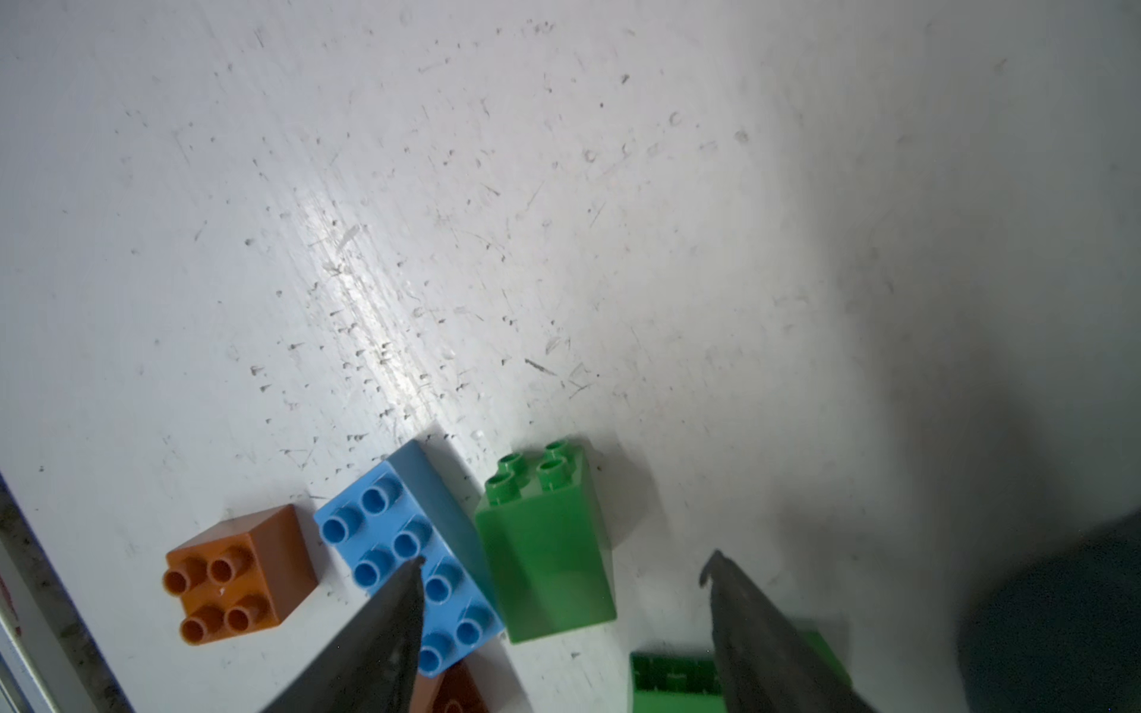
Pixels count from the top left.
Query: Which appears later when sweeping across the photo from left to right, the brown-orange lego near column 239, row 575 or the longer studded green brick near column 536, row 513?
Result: the longer studded green brick
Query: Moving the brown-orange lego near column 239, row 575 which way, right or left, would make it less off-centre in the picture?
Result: right
